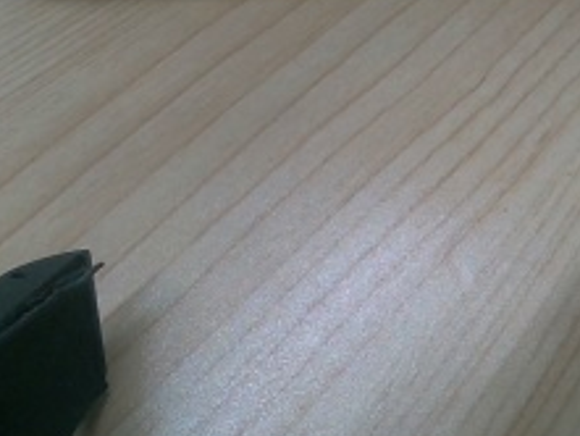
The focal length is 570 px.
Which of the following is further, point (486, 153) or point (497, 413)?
point (486, 153)

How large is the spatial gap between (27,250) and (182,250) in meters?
0.030

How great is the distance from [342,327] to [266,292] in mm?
15

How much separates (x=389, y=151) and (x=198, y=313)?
0.166 feet

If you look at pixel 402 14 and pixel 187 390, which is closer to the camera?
pixel 187 390

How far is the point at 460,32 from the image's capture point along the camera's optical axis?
0.132 metres

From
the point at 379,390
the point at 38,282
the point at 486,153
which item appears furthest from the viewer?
the point at 486,153

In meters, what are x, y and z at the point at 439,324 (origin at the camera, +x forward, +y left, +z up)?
(0.100, -0.027, -0.019)

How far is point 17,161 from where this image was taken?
120 mm

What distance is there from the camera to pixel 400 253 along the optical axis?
10.7cm

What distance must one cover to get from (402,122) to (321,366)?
0.180ft

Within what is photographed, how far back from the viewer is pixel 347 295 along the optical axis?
10.3cm

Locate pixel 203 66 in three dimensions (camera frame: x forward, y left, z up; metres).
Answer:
(0.130, 0.019, 0.034)

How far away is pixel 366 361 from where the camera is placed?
0.097 metres

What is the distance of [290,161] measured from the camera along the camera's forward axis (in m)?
0.117

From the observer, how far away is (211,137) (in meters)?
0.121

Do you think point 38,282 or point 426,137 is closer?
point 38,282

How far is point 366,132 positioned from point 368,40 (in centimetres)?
2.6

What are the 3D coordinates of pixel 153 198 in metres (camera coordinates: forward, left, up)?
(0.115, 0.027, 0.004)

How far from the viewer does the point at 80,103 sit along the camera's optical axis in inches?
4.99

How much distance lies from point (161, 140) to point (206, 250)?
0.028 m

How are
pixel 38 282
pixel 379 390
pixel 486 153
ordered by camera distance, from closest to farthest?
pixel 38 282 → pixel 379 390 → pixel 486 153

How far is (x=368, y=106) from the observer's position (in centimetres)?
12.3
